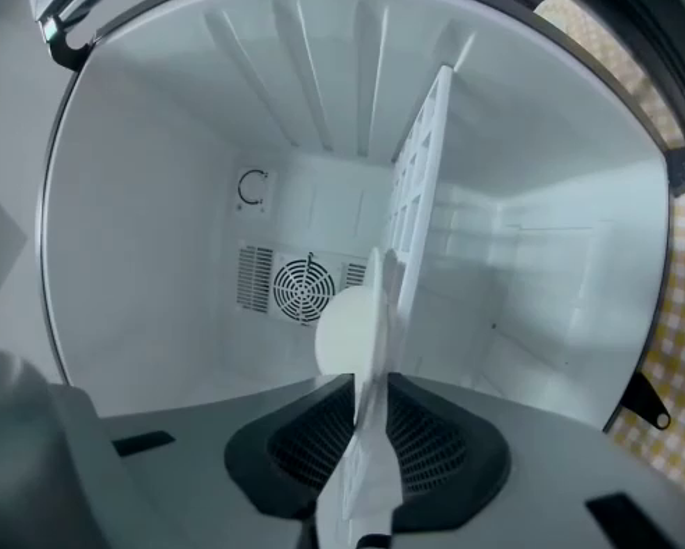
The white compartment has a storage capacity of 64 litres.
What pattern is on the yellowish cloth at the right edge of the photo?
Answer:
It has a yellow and white checked pattern.
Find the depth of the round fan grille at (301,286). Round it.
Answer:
11 inches
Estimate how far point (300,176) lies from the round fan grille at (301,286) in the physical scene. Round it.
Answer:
5 inches
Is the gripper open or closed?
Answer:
Closed, or nearly closed
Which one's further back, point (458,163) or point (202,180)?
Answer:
Point (202,180)
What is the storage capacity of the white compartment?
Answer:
64 litres
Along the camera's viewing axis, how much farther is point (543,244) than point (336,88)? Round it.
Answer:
2 inches
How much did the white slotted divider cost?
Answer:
The photo doesn't show what the divider cost, so I can't tell.
